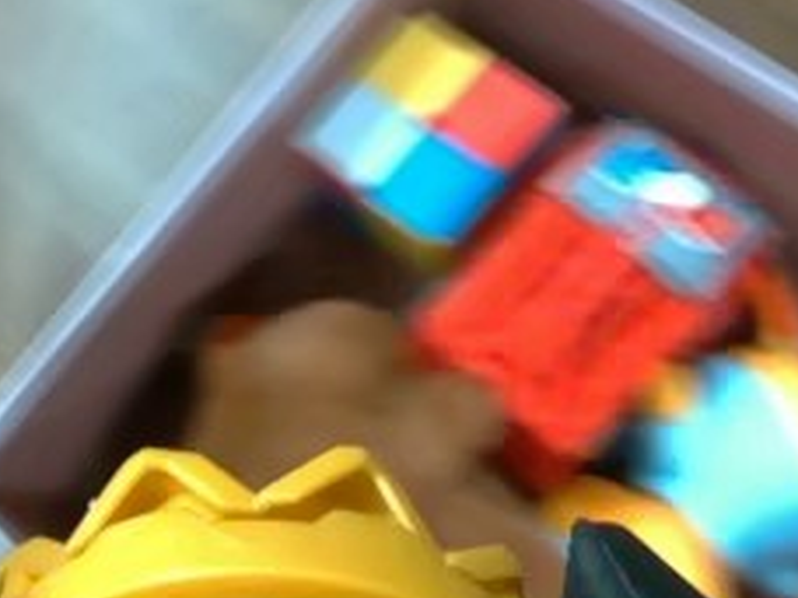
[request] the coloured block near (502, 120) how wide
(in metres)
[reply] 0.023 m
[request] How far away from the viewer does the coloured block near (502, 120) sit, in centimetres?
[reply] 30.5 cm
